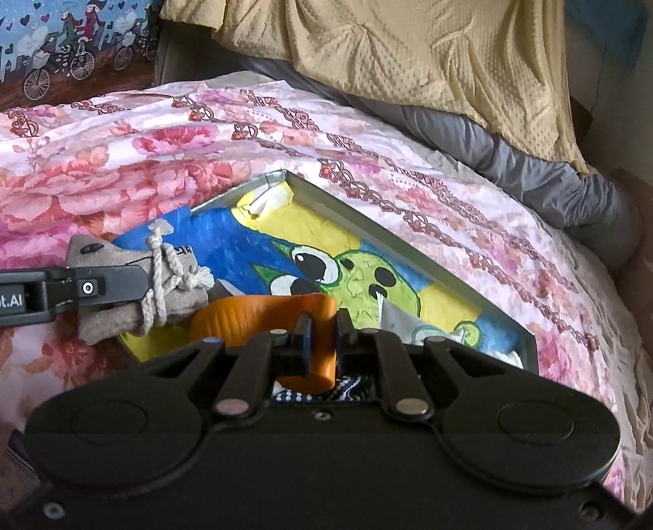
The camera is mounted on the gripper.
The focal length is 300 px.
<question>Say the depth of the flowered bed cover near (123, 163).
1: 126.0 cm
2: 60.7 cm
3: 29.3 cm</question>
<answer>3</answer>
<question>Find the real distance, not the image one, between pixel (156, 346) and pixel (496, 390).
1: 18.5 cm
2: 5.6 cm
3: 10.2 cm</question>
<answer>1</answer>
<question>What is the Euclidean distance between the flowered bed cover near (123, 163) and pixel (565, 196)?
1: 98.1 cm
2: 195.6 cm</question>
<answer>1</answer>
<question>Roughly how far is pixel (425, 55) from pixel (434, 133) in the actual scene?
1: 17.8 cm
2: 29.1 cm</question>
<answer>2</answer>
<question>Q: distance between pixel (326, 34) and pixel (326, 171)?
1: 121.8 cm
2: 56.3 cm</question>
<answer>2</answer>
